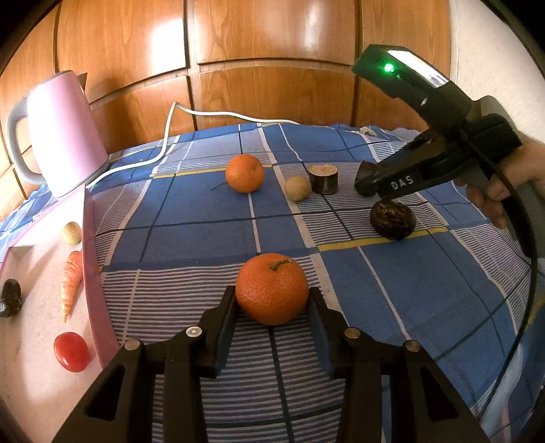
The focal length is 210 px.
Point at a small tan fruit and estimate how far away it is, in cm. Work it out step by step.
Position in the image: (297, 188)
Endpoints: (294, 176), (301, 201)
Apparent size = sqrt((301 - 294)^2 + (201 - 176)^2) = 26 px
Physical size: about 2.6 cm
Depth = focal length * physical size / apparent size = 210 * 2.6 / 26 = 21.0 cm
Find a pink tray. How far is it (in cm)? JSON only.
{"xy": [92, 273], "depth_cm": 12.3}
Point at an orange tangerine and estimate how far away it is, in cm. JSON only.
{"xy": [271, 288], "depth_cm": 9.4}
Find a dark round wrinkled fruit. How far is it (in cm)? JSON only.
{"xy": [392, 220], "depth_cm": 15.4}
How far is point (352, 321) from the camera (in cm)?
11.0
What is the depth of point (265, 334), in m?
0.106
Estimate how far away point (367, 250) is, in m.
0.154
